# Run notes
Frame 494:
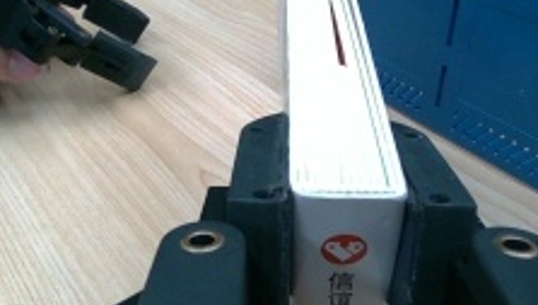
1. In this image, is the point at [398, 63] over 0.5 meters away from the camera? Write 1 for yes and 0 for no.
0
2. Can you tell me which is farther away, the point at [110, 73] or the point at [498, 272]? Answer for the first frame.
The point at [110, 73] is further.
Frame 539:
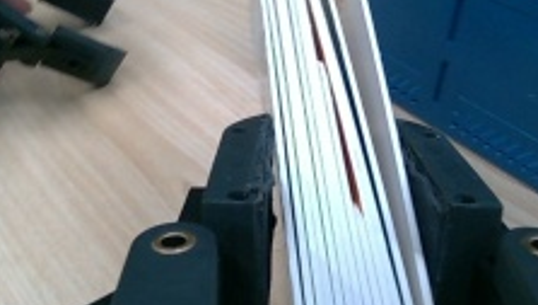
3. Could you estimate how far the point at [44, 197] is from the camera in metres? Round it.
Roughly 0.25 meters from the viewpoint.
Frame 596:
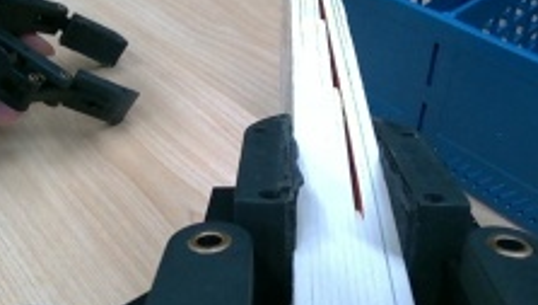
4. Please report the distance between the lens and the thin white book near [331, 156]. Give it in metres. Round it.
Estimated at 0.11 meters.
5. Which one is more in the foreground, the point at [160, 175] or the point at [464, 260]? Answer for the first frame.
The point at [464, 260], I think.
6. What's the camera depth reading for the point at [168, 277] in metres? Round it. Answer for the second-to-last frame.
It's about 0.07 meters away.
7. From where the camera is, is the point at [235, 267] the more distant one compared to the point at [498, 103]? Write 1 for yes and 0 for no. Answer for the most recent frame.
0
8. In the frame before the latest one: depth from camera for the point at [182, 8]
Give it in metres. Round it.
About 0.35 meters from the camera.
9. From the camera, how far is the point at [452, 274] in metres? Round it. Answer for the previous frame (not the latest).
Approximately 0.08 meters.
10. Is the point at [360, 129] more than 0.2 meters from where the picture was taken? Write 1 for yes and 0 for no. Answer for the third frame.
0
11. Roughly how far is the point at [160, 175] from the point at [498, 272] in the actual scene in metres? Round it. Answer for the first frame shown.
roughly 0.22 meters
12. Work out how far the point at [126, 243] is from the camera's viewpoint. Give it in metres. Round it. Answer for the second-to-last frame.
Estimated at 0.23 meters.
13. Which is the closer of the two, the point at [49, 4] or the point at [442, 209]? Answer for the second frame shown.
Should be the point at [442, 209].
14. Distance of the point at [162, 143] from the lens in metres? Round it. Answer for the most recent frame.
0.31 meters or so.
